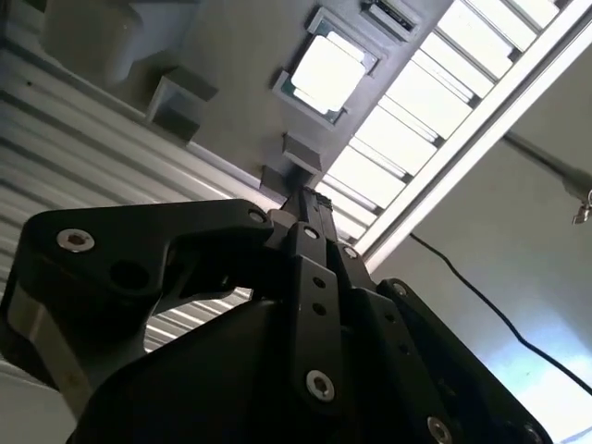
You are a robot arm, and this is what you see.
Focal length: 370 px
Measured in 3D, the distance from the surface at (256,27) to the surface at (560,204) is 139.2 centimetres.
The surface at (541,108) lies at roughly 110.5 centimetres from the camera.
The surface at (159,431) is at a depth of 5.2 centimetres.
